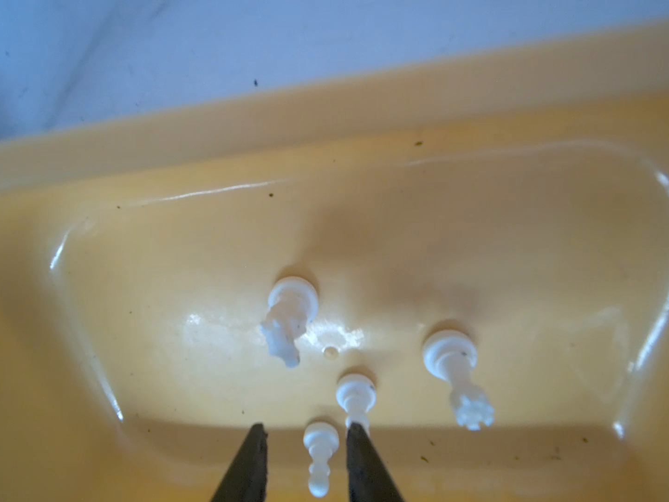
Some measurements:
If you had to move the queen by hand to line it up with the gripper, which sideways direction in the image would you move it?
a. left
b. right
a.

the spot where the queen @ <453, 371> is: what camera-relative move (left/right, up/down, forward/back) gets the white pawn @ <320, 456> there?
a. left by 0.044 metres, down by 0.042 metres, back by 0.026 metres
b. left by 0.044 metres, up by 0.042 metres, back by 0.026 metres
c. right by 0.044 metres, up by 0.042 metres, back by 0.026 metres
d. right by 0.044 metres, down by 0.042 metres, back by 0.026 metres
c.

Is the knight on the right-hand or left-hand side of the queen in this picture?
a. left
b. right
a.

If the gripper has to get away from the knight, which way should it move vertically in the image, down or up?
a. up
b. down
b.

